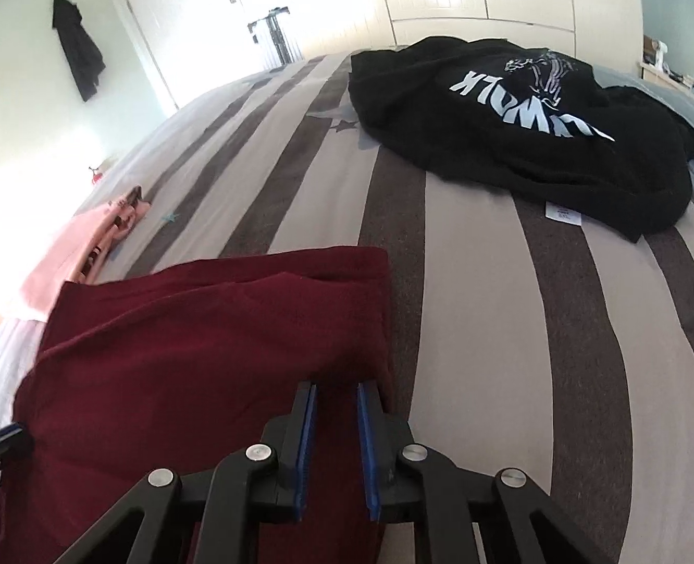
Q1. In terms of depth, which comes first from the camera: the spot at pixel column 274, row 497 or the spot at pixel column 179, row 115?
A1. the spot at pixel column 274, row 497

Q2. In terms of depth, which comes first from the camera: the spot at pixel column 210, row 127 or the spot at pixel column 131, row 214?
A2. the spot at pixel column 131, row 214

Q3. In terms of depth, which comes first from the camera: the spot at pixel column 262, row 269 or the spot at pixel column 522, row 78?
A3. the spot at pixel column 262, row 269

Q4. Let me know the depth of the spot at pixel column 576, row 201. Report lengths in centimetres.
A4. about 16.5 cm

